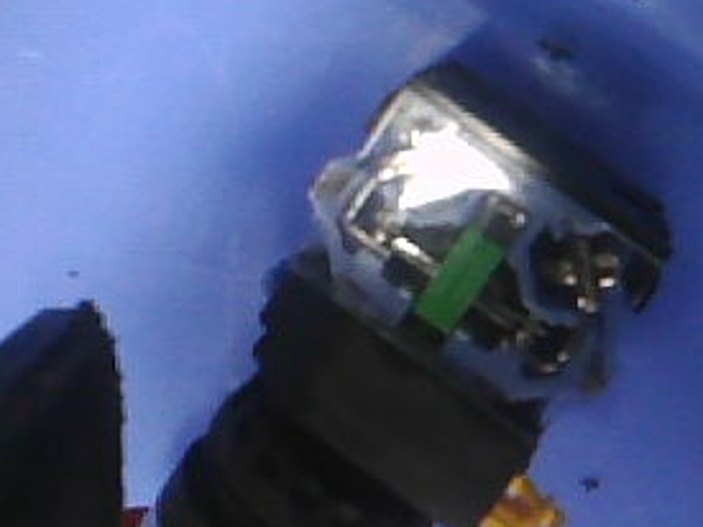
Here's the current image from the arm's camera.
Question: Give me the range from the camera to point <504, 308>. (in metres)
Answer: I'd say 0.134 m.

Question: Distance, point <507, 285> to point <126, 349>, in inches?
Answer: roughly 2.6 in

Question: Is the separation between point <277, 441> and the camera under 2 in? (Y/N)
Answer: N

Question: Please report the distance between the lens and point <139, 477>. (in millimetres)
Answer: Looks like 184 mm.

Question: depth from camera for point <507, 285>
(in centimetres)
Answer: That's 13.3 cm.

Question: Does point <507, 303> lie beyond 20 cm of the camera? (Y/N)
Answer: N

